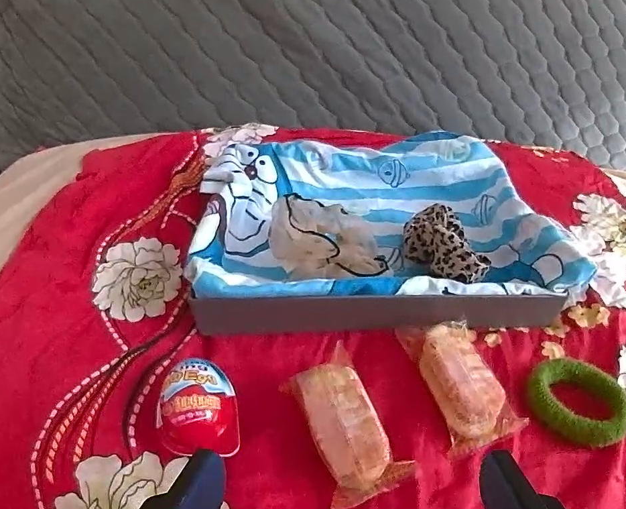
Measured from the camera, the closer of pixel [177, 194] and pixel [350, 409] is pixel [350, 409].
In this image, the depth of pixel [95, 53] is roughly 56.2 cm.
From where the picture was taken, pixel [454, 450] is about 22.2 cm away.
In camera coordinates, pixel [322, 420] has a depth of 22.7 cm.
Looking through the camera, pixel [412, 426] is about 23.8 cm away.
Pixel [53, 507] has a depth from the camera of 17.9 cm.
